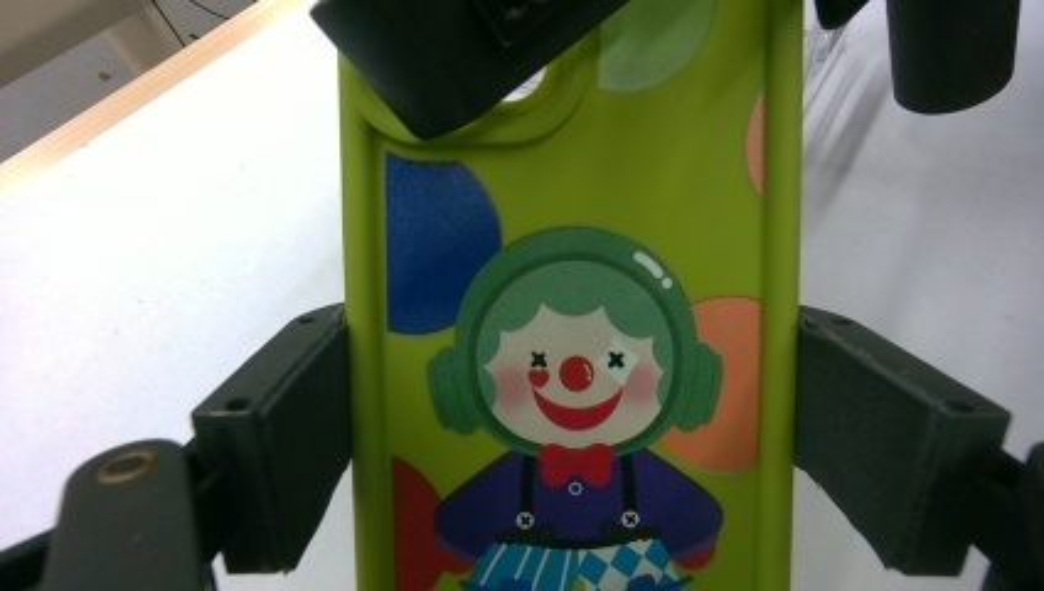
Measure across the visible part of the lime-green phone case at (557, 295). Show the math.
Actual size ≈ 6.8 cm
Opposite edges: (348, 295), (796, 295)
Apparent size = 796 − 348 = 448 px
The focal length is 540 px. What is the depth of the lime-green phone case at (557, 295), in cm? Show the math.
Distance from the camera = focal length × actual size / apparent size = 540 × 6.8 / 448 = 8.2 cm
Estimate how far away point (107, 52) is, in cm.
187.7
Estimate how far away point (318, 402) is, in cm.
7.4
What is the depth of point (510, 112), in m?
0.078
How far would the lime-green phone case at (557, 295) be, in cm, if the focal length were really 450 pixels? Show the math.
Distance from the camera = focal length × actual size / apparent size = 450 × 6.8 / 448 = 6.8 cm
